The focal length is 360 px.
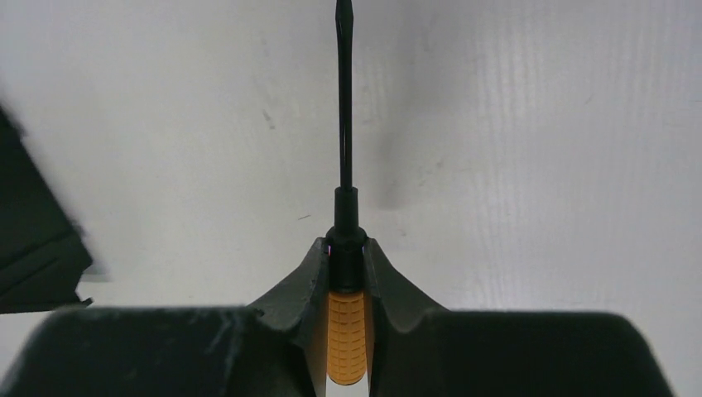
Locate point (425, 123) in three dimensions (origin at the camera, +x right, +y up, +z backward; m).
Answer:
(0.040, 0.043, -0.198)

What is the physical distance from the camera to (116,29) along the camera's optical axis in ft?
0.695

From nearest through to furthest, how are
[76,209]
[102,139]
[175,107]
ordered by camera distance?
[175,107]
[102,139]
[76,209]

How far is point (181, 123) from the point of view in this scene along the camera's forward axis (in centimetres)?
23.1

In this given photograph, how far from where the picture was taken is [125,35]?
21.2cm

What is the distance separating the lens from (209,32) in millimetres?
201

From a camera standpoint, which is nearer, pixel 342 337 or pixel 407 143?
pixel 342 337

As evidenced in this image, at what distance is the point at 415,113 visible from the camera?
0.196m

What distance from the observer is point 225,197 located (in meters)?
0.251

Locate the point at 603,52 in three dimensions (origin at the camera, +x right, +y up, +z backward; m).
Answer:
(0.117, 0.070, -0.165)

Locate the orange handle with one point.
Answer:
(347, 335)

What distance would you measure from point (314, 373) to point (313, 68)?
0.167 m

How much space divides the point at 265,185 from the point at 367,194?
0.070 m

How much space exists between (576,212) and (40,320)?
1.669 feet

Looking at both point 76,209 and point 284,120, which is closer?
point 284,120

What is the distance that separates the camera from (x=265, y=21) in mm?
191

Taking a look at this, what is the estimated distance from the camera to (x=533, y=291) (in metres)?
0.232

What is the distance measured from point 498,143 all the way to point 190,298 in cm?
27.3
